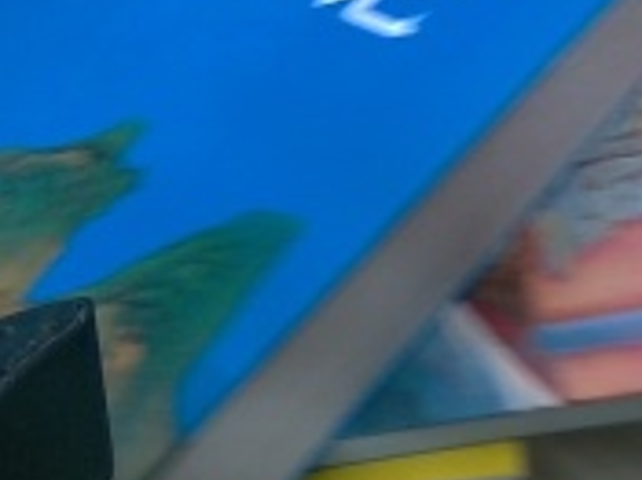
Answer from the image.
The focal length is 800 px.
[INFO] depth to the blue cover at column 100, row 108: 0.146 m.
[INFO] closest to lens, the surface at column 38, row 331 or the surface at column 141, row 393: The surface at column 38, row 331.
[INFO] real distance the blue cover at column 100, row 108 to the surface at column 614, row 225: 0.094 m.
[INFO] the surface at column 614, row 225 depth value: 0.140 m.
[INFO] the surface at column 636, row 401 depth from viewpoint: 0.127 m.
